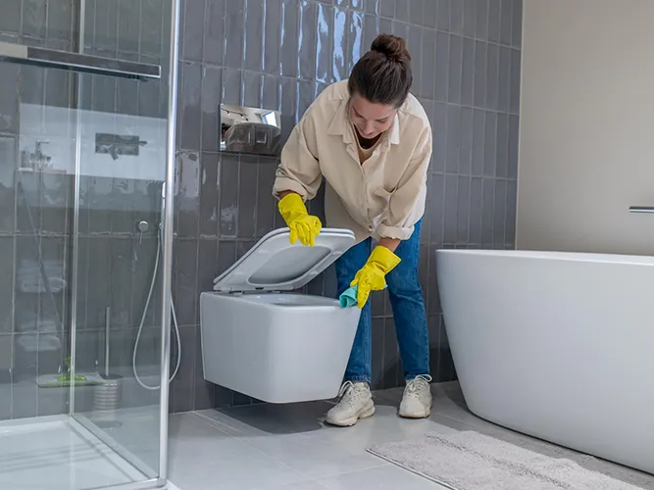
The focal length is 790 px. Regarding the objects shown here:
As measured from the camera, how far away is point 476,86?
385 cm

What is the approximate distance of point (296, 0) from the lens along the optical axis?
10.5 feet

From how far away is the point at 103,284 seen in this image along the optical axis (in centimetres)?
216

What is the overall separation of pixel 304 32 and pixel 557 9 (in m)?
1.37

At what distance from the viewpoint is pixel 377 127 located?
264cm

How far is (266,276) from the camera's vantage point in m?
2.98

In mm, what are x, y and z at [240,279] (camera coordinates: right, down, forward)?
(-320, 129, 2903)

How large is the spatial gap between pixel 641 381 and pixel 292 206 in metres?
1.25

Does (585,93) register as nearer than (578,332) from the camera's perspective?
No

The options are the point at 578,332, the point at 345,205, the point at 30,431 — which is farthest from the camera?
the point at 345,205

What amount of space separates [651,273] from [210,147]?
1.61 m

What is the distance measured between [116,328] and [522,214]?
248 cm

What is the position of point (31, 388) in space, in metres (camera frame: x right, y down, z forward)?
(-0.82, 0.40, 2.15)

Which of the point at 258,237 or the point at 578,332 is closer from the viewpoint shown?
the point at 578,332

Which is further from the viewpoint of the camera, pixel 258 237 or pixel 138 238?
pixel 258 237

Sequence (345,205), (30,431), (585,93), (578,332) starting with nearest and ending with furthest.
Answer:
(30,431)
(578,332)
(345,205)
(585,93)

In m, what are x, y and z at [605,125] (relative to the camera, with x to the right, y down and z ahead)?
(1.25, -0.53, 3.57)

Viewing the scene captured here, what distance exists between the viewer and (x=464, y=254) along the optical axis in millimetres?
2944

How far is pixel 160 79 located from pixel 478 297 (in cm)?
142

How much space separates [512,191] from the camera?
4.02m

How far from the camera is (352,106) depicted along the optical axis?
268cm

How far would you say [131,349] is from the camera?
2.13 meters

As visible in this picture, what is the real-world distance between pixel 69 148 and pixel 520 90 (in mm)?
2599
